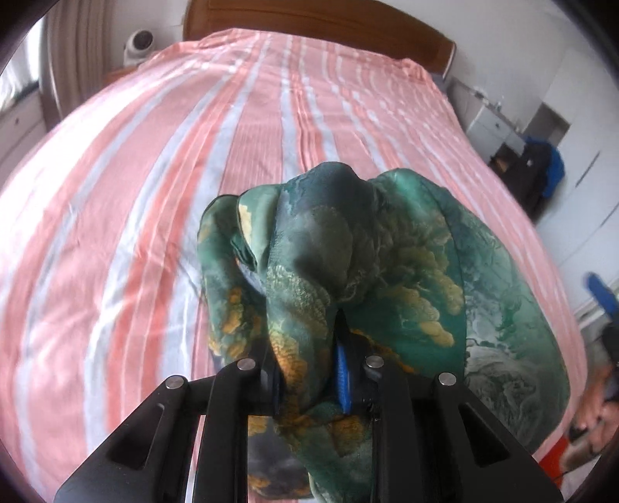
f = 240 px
Q1. how far away is the pink striped bed at pixel (135, 193) from the camera in this shot
A1. 10.9 inches

Q2. Compute the depth of the white dresser at pixel (491, 124) in camera coordinates.
A2. 46.3 inches

Q3. Where along the depth axis is point (407, 64), counting from the camera?
A3. 43.2 inches

